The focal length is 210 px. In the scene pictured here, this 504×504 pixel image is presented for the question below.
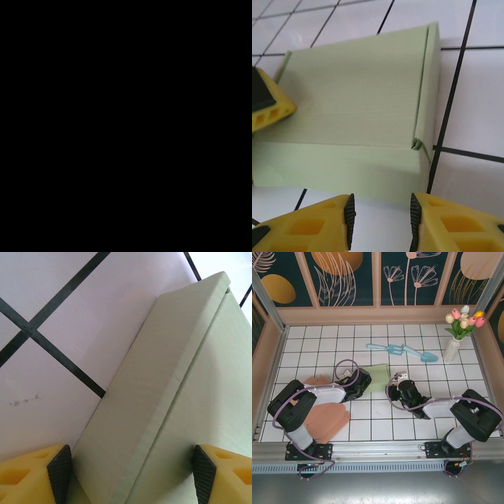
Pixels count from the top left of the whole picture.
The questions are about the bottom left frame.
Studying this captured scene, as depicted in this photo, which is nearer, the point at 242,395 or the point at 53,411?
the point at 53,411

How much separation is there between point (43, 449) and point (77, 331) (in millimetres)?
52

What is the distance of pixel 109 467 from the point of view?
3.05 inches

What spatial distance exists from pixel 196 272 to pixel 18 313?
0.112 m

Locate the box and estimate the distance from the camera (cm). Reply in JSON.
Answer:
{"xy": [198, 409], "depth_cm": 9.1}

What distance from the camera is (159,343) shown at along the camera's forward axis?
95mm

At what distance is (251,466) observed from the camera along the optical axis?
0.069 metres

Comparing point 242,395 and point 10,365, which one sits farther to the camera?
point 242,395

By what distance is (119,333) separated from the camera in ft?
0.349

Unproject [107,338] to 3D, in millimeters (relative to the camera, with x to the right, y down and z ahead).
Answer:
(-9, -20, 103)

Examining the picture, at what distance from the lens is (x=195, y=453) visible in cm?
8.9

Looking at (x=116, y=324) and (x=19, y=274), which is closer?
(x=19, y=274)

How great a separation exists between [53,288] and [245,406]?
11.4cm

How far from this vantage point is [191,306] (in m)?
0.092

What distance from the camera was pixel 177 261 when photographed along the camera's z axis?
0.407 ft

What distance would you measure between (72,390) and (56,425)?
1.7 centimetres

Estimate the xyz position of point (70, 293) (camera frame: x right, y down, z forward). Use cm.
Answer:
(-2.4, -3.7, 9.0)

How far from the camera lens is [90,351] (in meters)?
0.098
